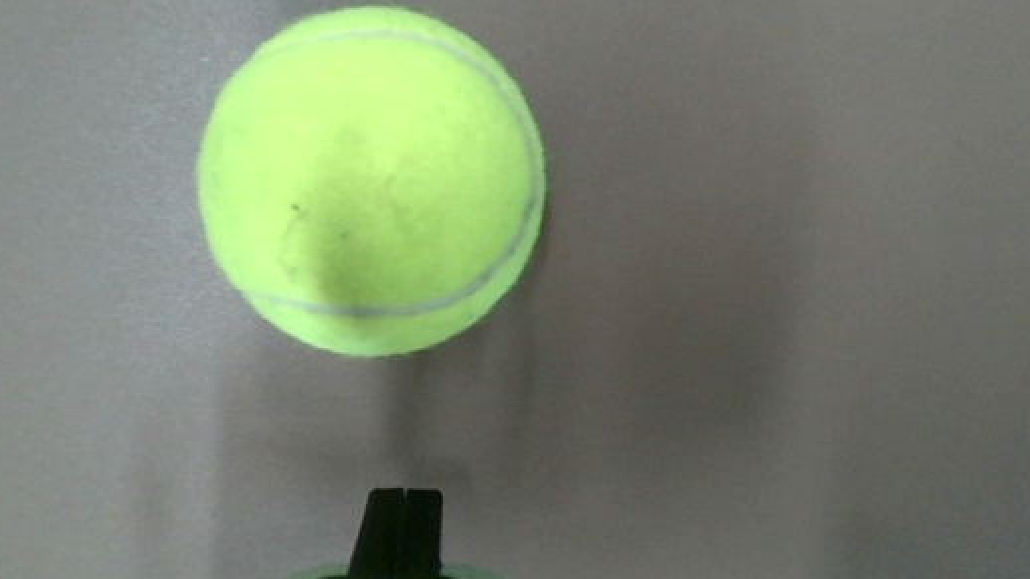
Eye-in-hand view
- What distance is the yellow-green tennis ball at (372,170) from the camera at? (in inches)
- 4.7 in
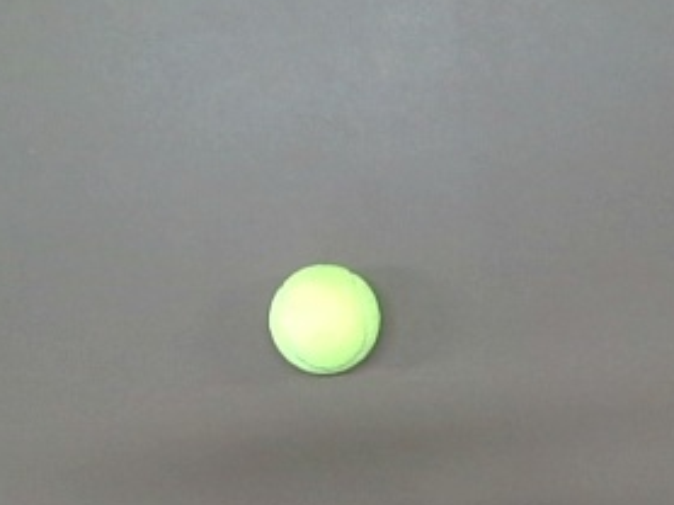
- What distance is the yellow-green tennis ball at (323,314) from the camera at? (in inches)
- 21.3 in
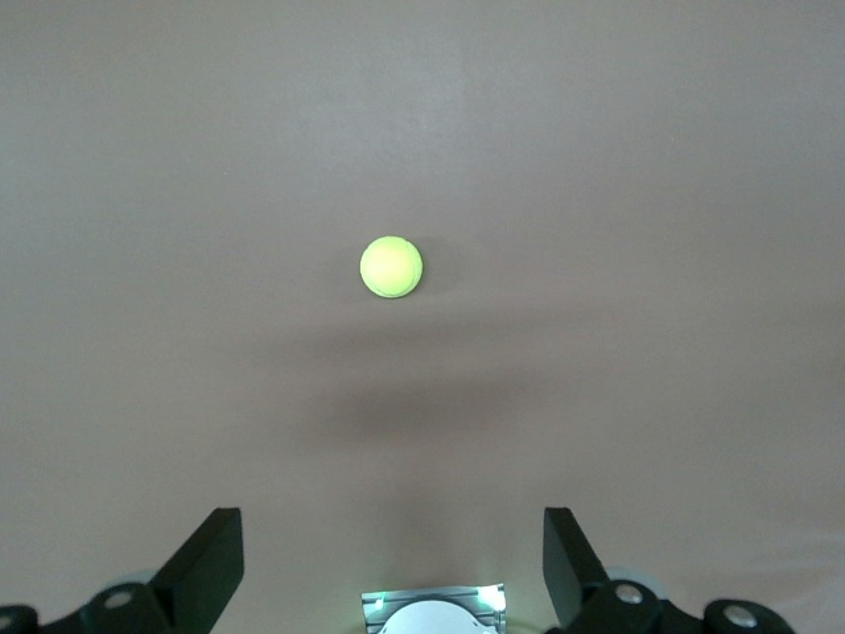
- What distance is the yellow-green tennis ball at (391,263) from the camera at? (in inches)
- 20.7 in
